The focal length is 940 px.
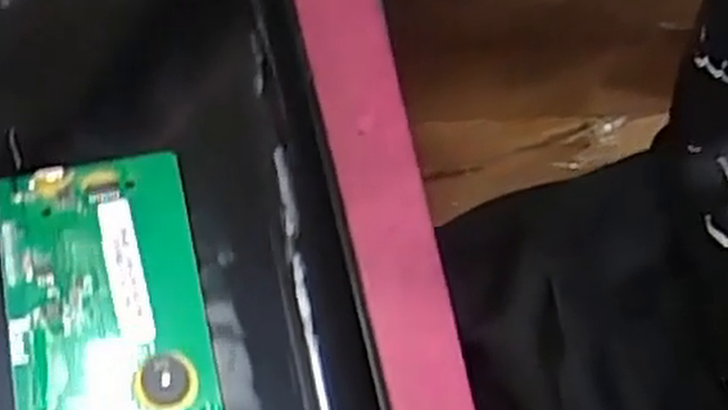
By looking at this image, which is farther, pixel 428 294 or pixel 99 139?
pixel 99 139

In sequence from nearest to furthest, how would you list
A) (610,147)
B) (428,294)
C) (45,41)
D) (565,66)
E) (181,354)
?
(181,354) → (428,294) → (45,41) → (565,66) → (610,147)

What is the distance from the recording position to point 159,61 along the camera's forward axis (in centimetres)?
39.5

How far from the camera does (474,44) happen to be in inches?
32.84

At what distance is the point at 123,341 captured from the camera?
0.285 m

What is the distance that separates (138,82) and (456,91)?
0.550 meters

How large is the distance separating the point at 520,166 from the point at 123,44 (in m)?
0.653

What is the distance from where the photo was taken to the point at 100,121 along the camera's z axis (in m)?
0.395

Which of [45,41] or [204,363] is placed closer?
[204,363]

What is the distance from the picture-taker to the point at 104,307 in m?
0.290

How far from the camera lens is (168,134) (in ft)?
1.325

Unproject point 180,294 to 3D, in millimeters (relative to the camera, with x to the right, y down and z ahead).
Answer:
(-58, 28, 293)

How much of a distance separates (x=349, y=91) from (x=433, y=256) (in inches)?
2.76

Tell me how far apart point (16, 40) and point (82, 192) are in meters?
0.105

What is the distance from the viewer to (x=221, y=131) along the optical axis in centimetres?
40.8

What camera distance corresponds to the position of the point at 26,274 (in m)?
0.291

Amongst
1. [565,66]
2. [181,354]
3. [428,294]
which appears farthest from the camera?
[565,66]

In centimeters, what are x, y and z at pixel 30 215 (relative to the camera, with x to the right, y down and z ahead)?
(-10.9, 0.3, 30.1)

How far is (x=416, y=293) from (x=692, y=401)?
0.193 metres

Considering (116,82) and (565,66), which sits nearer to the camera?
(116,82)

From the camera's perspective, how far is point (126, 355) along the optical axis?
28.3 centimetres

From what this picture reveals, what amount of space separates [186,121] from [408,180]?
12.5cm

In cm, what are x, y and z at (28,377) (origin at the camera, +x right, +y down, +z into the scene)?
(-10.2, 5.2, 27.7)
